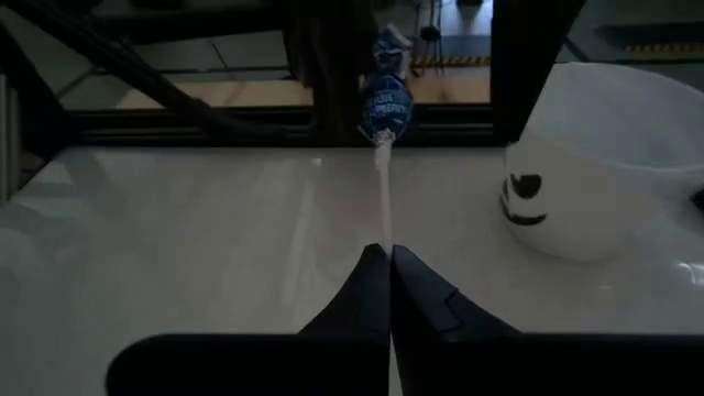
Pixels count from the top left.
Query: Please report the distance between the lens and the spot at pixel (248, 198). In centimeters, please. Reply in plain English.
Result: The depth is 38.6 cm.
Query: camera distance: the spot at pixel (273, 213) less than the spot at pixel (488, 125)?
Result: yep
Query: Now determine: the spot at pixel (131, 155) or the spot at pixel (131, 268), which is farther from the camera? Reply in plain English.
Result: The spot at pixel (131, 155) is further away.
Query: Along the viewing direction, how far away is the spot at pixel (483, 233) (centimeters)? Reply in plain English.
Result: It's 33.5 cm away.
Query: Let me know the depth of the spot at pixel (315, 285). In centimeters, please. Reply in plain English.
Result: 30.4 cm from the camera.
